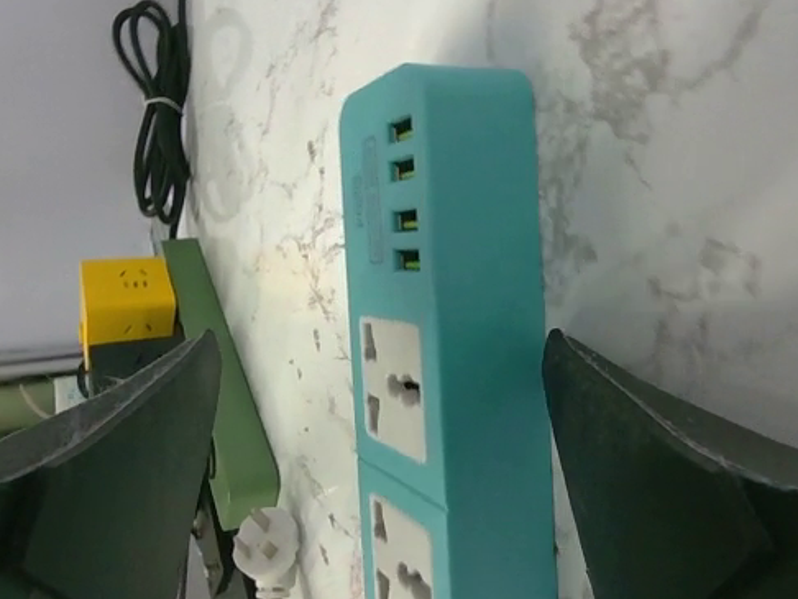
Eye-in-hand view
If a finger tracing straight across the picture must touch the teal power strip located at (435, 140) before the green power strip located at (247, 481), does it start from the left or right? Right.
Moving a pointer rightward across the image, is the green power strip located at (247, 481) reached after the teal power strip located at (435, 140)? No.
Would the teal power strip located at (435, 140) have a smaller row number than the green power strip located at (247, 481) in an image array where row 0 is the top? Yes.
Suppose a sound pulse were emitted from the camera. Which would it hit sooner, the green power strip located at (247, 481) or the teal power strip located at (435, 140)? The teal power strip.
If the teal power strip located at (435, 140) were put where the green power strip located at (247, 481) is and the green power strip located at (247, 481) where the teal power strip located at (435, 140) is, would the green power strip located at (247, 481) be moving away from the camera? No.
